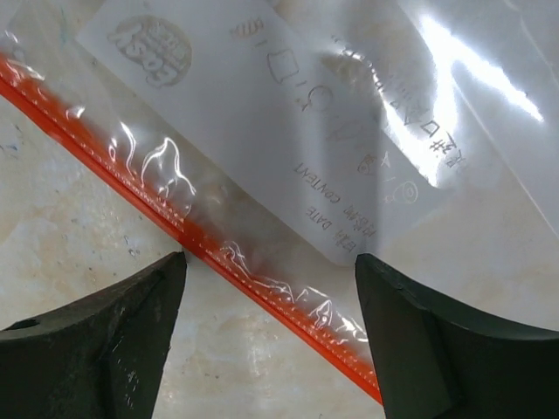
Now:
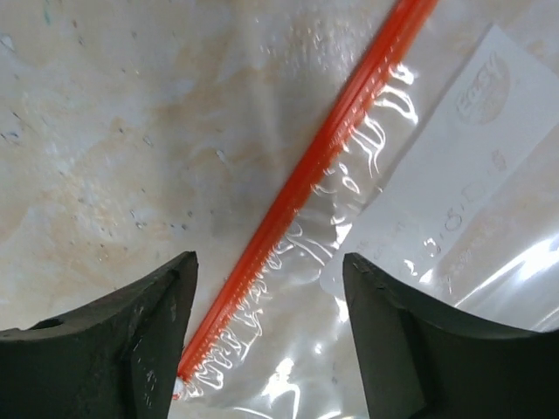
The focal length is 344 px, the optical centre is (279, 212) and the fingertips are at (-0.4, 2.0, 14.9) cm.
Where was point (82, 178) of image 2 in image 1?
[78, 198]
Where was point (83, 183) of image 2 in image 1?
[78, 204]
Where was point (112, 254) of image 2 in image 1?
[100, 278]
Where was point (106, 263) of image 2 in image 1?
[92, 286]
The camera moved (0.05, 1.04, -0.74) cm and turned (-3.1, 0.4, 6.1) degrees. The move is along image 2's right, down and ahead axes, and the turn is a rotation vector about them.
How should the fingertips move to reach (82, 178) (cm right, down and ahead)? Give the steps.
Match in image 1: (78, 198)
Lens distortion: small
With the camera's turn undone = (78, 198) rotated by (3.1, -0.4, -6.1) degrees = (73, 201)
Disparity in y = 201 − 178 = 23 px
Pixels from centre = 201 − 212 = -11 px
Depth = (focal length × move down − pixels from centre × move ahead) ÷ disparity = (344 × 1.04 − (-11) × (-0.74)) ÷ 23 = (357.76 − 8.14) ÷ 23 = 349.62 ÷ 23 = 15.2 cm
Right of the camera = (x − centre x) × depth ÷ focal length = (82 − 279) × 15.2 ÷ 344 = -8.7 cm
Down from the camera = (y − centre y) × depth ÷ focal length = (178 − 212) × 15.2 ÷ 344 = -1.5 cm
Offset = (right, down, depth) − fingertips = (-8.7, -1.5, 15.2) − (-0.4, 2.0, 14.9) = (-8.3, -3.5, 0.3) cm
Is that point where the fingertips would close? no
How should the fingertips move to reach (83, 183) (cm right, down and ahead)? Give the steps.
Match in image 1: (78, 204)
Lens distortion: small
With the camera's turn undone = (78, 204) rotated by (3.1, -0.4, -6.1) degrees = (74, 207)
Disparity in y = 207 − 183 = 24 px
Pixels from centre = 207 − 212 = -5 px
Depth = (focal length × move down − pixels from centre × move ahead) ÷ disparity = (344 × 1.04 − (-5) × (-0.74)) ÷ 24 = (357.76 − 3.7) ÷ 24 = 354.06 ÷ 24 = 14.8 cm
Right of the camera = (x − centre x) × depth ÷ focal length = (83 − 279) × 14.8 ÷ 344 = -8.4 cm
Down from the camera = (y − centre y) × depth ÷ focal length = (183 − 212) × 14.8 ÷ 344 = -1.2 cm
Offset = (right, down, depth) − fingertips = (-8.4, -1.2, 14.8) − (-0.4, 2.0, 14.9) = (-8.0, -3.2, -0.1) cm
Is that point where the fingertips would close? no
